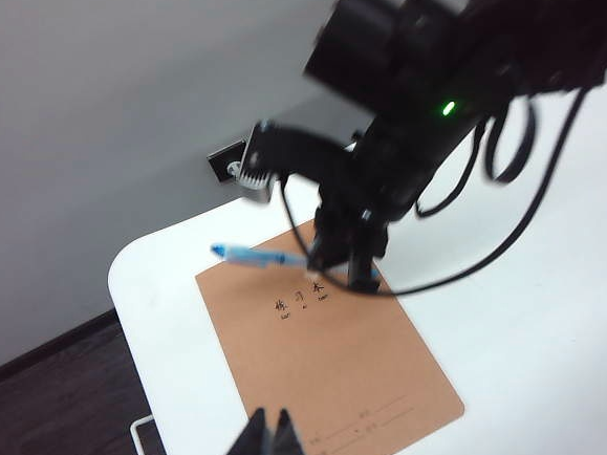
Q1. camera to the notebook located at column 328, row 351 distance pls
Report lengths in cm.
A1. Approximately 45.9 cm.

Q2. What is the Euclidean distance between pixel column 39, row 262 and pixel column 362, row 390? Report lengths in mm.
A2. Approximately 827 mm.

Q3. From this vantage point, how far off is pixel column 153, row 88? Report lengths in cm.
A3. Approximately 79.9 cm.

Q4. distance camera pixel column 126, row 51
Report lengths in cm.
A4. Approximately 72.7 cm.

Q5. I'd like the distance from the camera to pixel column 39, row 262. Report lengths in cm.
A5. Approximately 100.0 cm.

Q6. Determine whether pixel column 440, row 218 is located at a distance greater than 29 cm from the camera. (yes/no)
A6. Yes.

